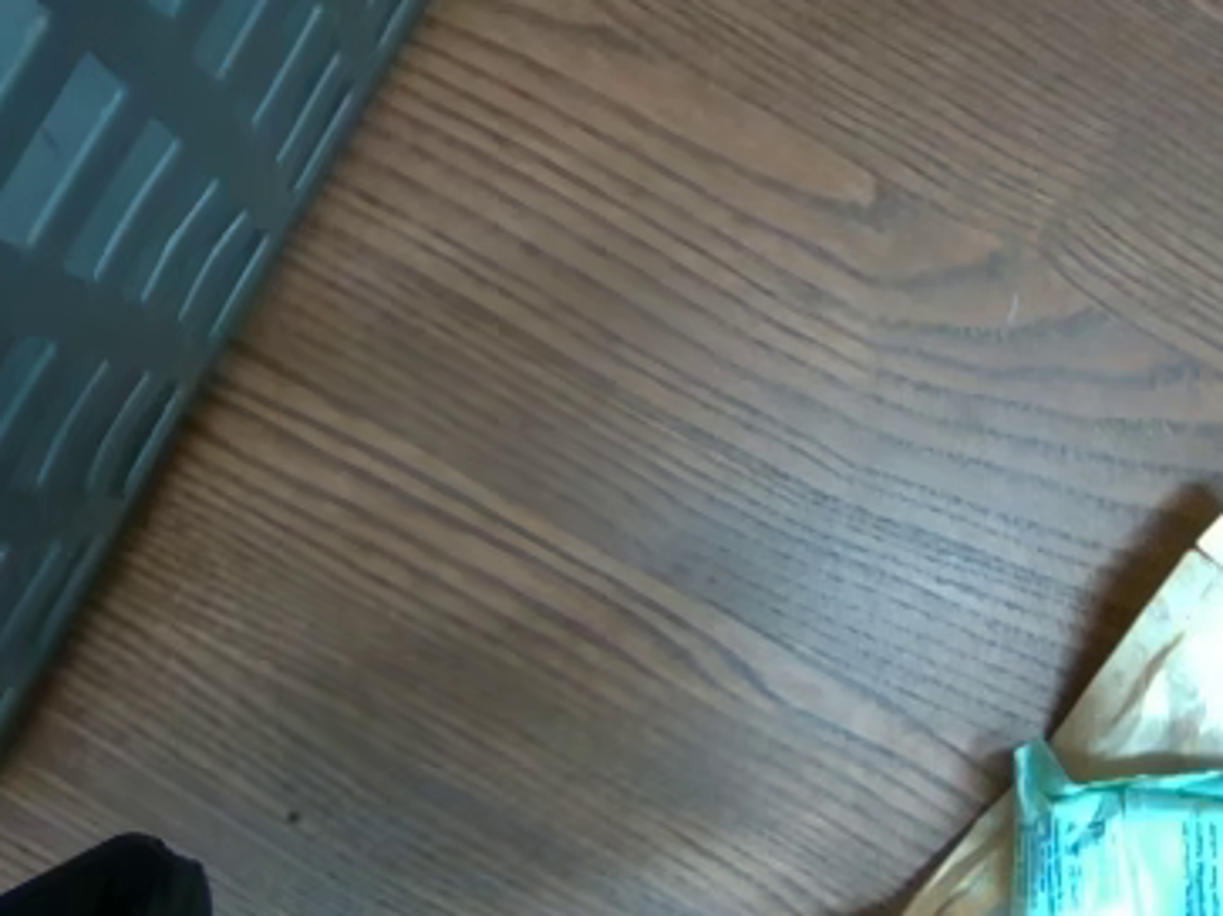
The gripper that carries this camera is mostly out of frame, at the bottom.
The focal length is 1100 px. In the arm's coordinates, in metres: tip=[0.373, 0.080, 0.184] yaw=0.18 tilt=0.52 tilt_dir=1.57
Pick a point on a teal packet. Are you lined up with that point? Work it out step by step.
Teal packet: pixel (1143, 850)
Going straight down, the gripper lands at: (641, 681)
Gap right in the picture ~ 0.114 m
Gap up in the picture ~ -0.035 m
Picture right, in the arm's axes = (cos(yaw), sin(yaw)) = (cos(0.18), sin(0.18)) = (0.984, 0.179)
Picture up, in the arm's axes = (-sin(yaw), cos(yaw)) = (-0.179, 0.984)
Move = gap right * picture right + gap up * picture up = 0.114 * (0.984, 0.179) + (-0.035) * (-0.179, 0.984) = (0.118, -0.014) m
New position = tip + move = (0.373, 0.080) + (0.118, -0.014) = (0.491, 0.066) m
Length of the move = sqrt(0.118**2 + (-0.014)**2) = 0.119 m
Lined up (within 0.02 m)? 0.119 >= 0.02, so no
